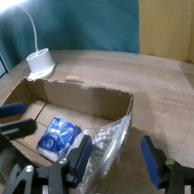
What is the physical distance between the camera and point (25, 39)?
0.56m

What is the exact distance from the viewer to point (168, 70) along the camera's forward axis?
0.29 metres

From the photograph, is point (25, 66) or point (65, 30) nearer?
point (65, 30)

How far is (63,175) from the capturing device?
6.4 cm

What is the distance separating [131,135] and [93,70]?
22.6cm

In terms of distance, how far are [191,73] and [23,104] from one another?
40.9 cm

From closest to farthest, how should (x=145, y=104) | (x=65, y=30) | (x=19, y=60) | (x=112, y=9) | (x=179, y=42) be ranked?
(x=145, y=104)
(x=179, y=42)
(x=112, y=9)
(x=65, y=30)
(x=19, y=60)

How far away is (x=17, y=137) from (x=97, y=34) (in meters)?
0.41

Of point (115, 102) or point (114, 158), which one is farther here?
point (115, 102)

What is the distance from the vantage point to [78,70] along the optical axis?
366mm

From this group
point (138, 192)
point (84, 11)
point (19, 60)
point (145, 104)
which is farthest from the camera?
point (19, 60)

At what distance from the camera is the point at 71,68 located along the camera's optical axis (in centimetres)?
38.4

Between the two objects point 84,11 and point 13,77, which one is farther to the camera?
point 13,77

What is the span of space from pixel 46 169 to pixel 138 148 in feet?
0.45

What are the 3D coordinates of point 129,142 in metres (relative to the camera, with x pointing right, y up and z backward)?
(0.049, -0.070, -0.173)

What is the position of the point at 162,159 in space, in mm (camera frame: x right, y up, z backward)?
(46, -45, -69)

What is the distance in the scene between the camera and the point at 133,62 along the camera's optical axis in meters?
0.35

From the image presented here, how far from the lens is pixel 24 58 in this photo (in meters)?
0.63

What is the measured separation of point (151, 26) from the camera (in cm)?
28.7

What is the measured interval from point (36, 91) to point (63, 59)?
235 mm

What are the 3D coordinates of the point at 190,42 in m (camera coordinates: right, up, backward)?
(0.264, 0.173, -0.252)

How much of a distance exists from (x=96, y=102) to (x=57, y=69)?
272 millimetres

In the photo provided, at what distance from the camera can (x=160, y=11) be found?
0.775 feet
